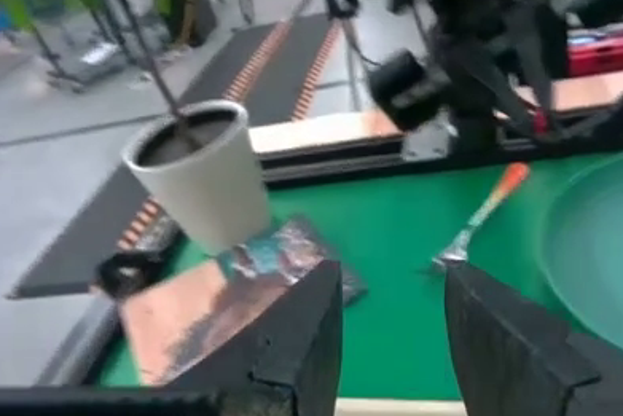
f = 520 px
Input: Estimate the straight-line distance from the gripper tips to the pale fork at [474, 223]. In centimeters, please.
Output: 43.4
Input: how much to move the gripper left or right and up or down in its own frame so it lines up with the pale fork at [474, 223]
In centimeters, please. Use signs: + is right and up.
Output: 11.8, -15.6
